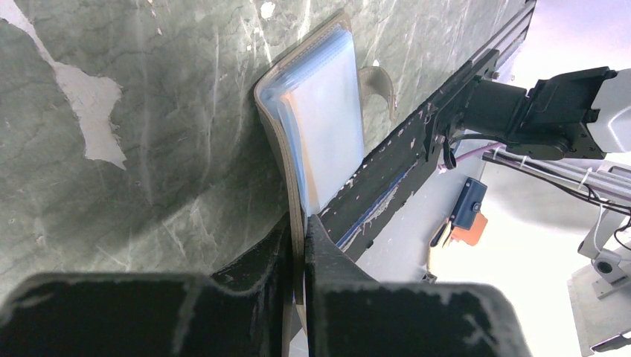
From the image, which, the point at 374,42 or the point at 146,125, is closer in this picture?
the point at 146,125

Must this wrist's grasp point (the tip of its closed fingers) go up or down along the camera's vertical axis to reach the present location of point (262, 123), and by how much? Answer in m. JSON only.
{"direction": "up", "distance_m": 0.046}

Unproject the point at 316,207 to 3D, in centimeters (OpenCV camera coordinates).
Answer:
(0.1, 1.8, 21.3)

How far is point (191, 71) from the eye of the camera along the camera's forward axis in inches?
4.94

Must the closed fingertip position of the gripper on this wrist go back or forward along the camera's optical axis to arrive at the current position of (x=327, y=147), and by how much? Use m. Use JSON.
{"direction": "forward", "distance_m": 0.048}

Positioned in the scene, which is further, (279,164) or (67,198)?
(279,164)

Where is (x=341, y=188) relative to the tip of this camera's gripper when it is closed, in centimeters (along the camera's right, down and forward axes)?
(2.8, -1.1, 10.8)

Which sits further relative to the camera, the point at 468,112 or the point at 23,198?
the point at 468,112

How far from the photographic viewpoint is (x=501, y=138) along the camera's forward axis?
1.212 feet

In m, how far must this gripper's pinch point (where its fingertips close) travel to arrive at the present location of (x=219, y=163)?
0.047

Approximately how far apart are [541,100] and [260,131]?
1.047 ft

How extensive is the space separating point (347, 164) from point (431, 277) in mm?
612

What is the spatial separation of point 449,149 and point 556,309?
789 mm

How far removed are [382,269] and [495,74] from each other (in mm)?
318

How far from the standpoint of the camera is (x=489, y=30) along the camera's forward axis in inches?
15.93

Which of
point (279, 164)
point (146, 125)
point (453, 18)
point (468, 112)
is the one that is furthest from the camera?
point (468, 112)

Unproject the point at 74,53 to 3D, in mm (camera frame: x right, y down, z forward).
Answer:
(-72, -38, 95)

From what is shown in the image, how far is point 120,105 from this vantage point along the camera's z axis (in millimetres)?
111

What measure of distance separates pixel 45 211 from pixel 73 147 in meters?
0.023

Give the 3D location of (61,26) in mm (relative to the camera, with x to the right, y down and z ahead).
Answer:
(-72, -44, 91)

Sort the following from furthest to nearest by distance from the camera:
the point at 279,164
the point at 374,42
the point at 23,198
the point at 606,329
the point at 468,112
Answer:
the point at 606,329 > the point at 468,112 > the point at 374,42 > the point at 279,164 > the point at 23,198

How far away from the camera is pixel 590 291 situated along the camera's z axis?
702 mm

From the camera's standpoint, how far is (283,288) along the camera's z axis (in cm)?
9.2

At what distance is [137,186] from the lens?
12.6 cm

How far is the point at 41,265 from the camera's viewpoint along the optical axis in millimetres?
111

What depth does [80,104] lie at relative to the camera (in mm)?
101

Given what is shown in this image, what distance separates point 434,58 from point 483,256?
836mm
